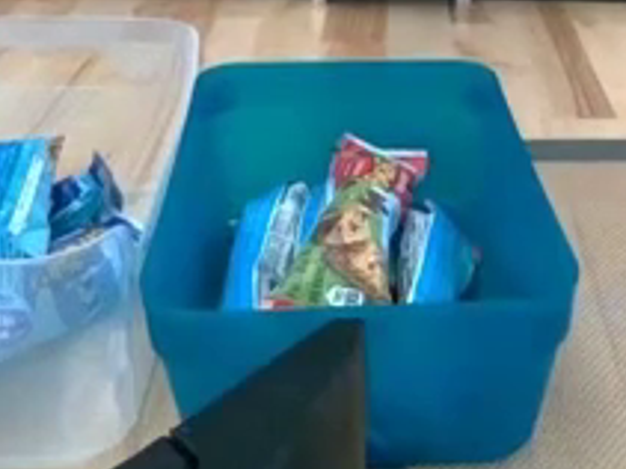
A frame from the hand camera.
- Pixel x=111, y=51: how much farther than pixel x=69, y=381? Answer in mm.
- Around 314 mm, I think.
- Report the point-to-point distance between pixel x=541, y=265 and pixel x=360, y=221. Answer in mm.
- I get 71 mm.
- Camera-to-pixel x=360, y=221 range? Answer in mm.
- Looks like 343 mm.
- Between pixel x=69, y=381 and pixel x=419, y=54, how far is it? Answer in mm.
- About 374 mm.
- Between pixel x=111, y=51 and pixel x=354, y=129, how far is it? Answer in mm.
- About 253 mm.
